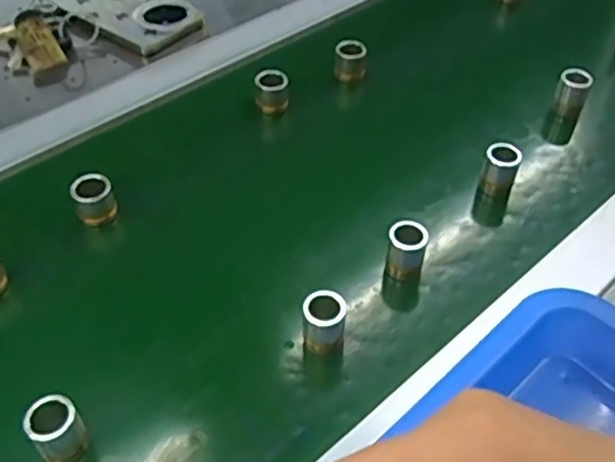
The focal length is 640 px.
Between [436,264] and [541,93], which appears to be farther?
[541,93]

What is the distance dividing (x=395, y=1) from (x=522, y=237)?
30.0cm

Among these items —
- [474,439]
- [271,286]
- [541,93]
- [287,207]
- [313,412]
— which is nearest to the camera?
[474,439]

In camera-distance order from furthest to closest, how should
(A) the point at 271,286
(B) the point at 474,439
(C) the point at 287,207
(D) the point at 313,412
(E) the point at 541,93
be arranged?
(E) the point at 541,93 > (C) the point at 287,207 > (A) the point at 271,286 > (D) the point at 313,412 > (B) the point at 474,439

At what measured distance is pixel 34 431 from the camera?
298mm

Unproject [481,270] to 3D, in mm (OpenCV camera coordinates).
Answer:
(108, 25, 398)

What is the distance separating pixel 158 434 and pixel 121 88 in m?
0.315

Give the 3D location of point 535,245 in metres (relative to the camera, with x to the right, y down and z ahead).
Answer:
(0.146, 0.009, 0.412)

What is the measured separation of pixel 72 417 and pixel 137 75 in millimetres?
335

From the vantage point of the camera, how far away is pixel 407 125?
50.7 cm

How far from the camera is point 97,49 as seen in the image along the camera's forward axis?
560mm

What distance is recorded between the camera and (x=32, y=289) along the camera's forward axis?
0.399 metres

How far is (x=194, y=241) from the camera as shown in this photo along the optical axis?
41.9cm

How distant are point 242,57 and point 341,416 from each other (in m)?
0.340

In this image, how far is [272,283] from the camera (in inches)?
15.70

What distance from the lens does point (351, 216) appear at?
1.432 feet

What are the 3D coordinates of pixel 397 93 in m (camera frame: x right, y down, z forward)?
(0.075, -0.115, 0.537)

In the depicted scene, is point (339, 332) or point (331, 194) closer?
point (339, 332)

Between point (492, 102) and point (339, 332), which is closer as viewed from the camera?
point (339, 332)

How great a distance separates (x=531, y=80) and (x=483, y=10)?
147 millimetres

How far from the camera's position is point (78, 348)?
368 mm

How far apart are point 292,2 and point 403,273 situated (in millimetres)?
336

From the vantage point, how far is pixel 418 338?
0.364m
